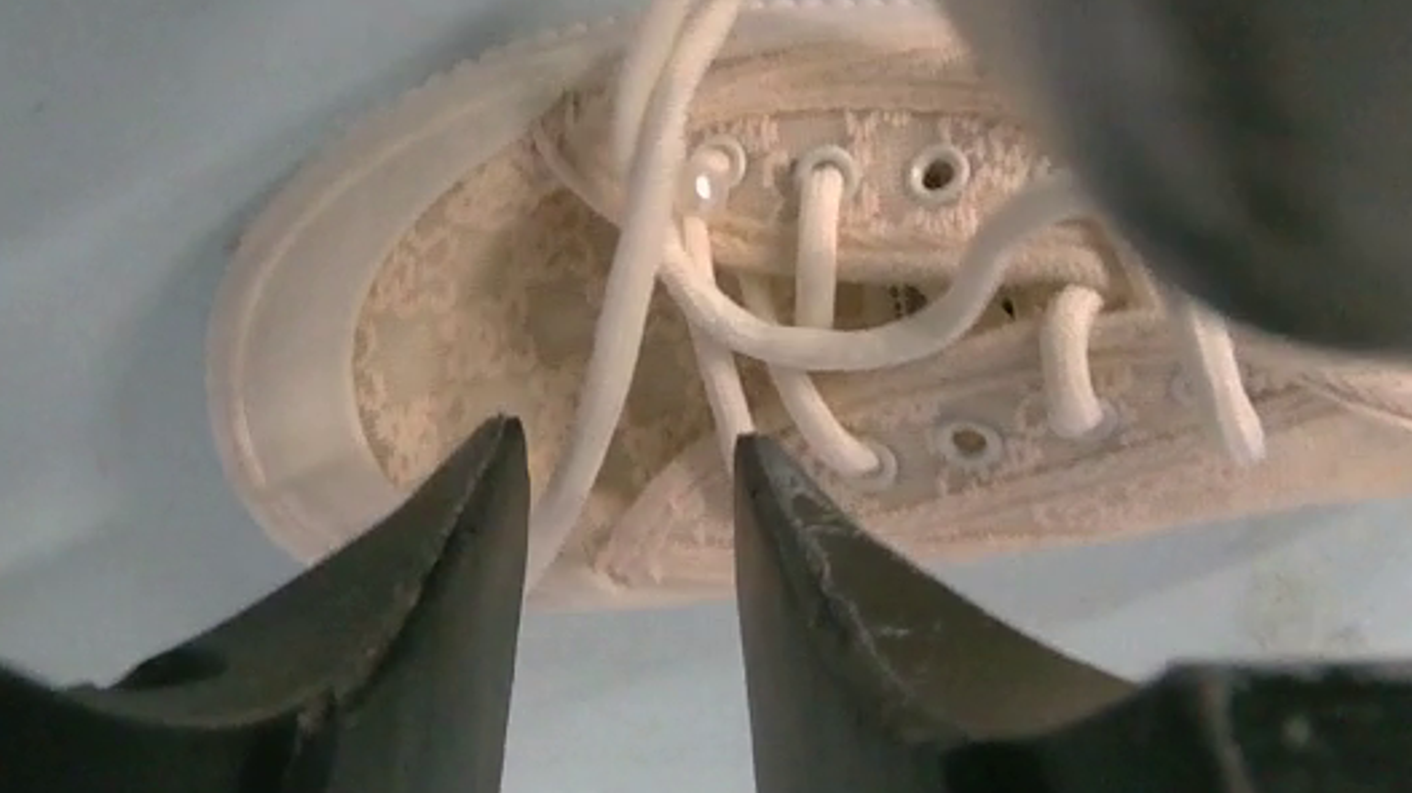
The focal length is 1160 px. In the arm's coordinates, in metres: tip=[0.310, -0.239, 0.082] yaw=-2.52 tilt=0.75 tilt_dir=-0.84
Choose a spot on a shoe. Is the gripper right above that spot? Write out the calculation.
Shoe: pixel (1011, 397)
Spot straight below the gripper: (635, 420)
Error right in the picture ≈ 0.051 m
Error up in the picture ≈ 0.006 m
Picture right, in the arm's axes = (cos(yaw), sin(yaw)) = (cos(-2.52), sin(-2.52)) = (-0.813, -0.582)
Picture up, in the arm's axes = (-sin(yaw), cos(yaw)) = (0.582, -0.813)
Move = error right · picture right + error up · picture up = 0.051 · (-0.813, -0.582) + 0.006 · (0.582, -0.813) = (-0.038, -0.035) m
Goal = tip + move = (0.310, -0.239) + (-0.038, -0.035) = (0.272, -0.274) m
Distance to move = √((-0.038)² + (-0.035)²) = 0.052 m
Lined up (within 0.02 m)? 0.052 ≥ 0.02, so no
